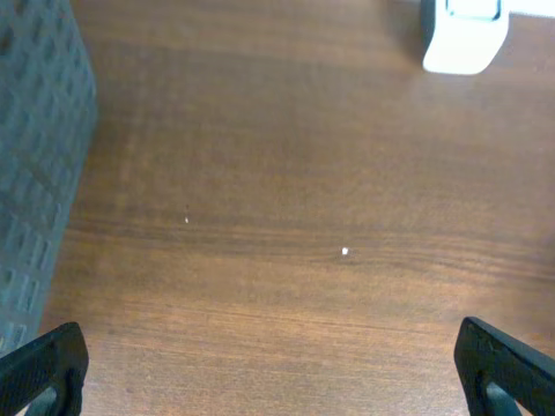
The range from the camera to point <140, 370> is 0.342 m.
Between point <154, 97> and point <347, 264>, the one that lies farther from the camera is point <154, 97>.
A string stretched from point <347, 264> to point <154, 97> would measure 0.302 m.
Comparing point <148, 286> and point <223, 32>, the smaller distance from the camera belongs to point <148, 286>.
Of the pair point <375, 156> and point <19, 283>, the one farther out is point <375, 156>.
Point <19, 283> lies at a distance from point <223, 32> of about 0.386 m.
